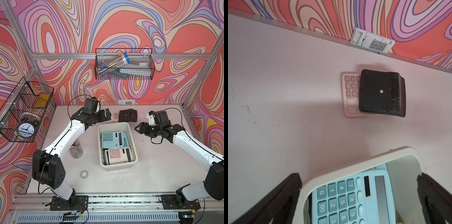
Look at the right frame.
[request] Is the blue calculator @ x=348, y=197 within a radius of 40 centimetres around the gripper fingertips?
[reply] yes
